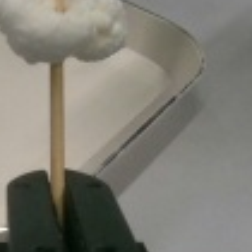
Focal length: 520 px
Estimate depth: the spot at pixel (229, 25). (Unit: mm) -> 302 mm
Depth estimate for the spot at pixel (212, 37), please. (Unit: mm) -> 288 mm
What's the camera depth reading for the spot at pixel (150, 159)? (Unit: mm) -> 207 mm
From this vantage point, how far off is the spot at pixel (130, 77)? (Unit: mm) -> 239 mm
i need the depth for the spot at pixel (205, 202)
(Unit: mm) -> 197 mm
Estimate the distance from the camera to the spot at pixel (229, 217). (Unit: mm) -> 194 mm
